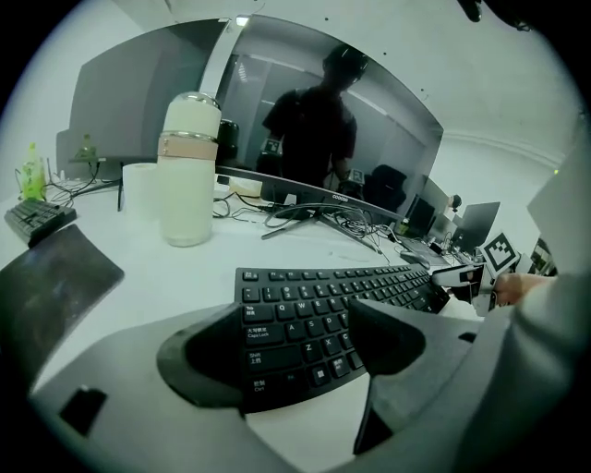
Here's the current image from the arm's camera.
**Question:** Which is closer to where the photo was taken from, the point at [403, 279] or the keyboard seen at [323, 304]?
**Answer:** keyboard seen at [323, 304]

**Question:** If you stretched a string from the point at [405, 260] straight to the keyboard seen at [323, 304], how long would it be, in metres?
**Answer:** 0.406

**Question:** Order the point at [392, 140] and the point at [267, 297] by distance to the camera: which is closest?
**Answer:** point at [267, 297]

**Question:** Tell me the distance from the viewpoint to the point at [174, 170]. Use metres.
**Answer:** 0.124

